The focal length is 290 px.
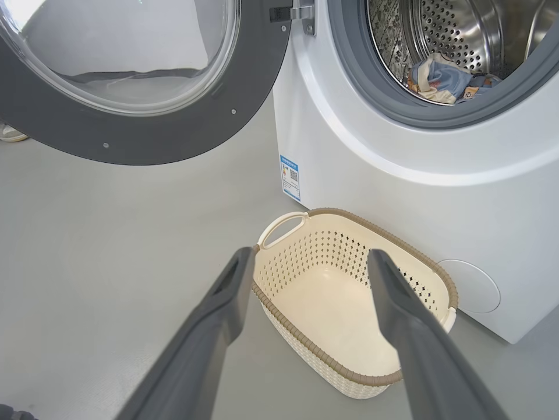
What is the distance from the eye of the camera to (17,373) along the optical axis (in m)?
0.467

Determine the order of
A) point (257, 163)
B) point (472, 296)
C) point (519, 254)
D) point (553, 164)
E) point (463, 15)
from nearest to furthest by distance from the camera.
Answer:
1. point (553, 164)
2. point (519, 254)
3. point (472, 296)
4. point (463, 15)
5. point (257, 163)

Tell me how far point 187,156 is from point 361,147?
28.5 cm

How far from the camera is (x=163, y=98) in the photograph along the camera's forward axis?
1.321 ft

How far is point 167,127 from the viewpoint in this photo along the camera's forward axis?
0.440 meters

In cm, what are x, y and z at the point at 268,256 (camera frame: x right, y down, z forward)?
(-1.6, 7.4, 45.3)

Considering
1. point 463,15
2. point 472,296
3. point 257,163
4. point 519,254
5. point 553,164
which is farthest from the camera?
point 257,163

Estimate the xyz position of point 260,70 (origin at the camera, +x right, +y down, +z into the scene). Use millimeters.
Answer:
(-29, -212, 438)

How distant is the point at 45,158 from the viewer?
3.219ft

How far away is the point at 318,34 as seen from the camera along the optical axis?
43.1 cm

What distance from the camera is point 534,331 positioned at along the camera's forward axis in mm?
413

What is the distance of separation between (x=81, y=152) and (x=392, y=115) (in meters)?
0.448

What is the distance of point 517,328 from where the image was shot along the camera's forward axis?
14.60 inches

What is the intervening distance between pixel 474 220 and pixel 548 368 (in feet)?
0.850

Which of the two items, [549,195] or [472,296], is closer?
[549,195]

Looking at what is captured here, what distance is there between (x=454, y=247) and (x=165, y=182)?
724 mm

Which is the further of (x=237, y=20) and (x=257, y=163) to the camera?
(x=257, y=163)

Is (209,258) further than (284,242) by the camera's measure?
Yes

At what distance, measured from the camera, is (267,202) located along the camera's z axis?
716 millimetres

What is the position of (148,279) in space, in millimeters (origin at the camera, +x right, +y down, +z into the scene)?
(-256, 136, 577)

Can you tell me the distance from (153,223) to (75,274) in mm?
181

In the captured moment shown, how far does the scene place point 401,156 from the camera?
0.414m

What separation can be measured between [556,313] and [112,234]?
2.933 ft
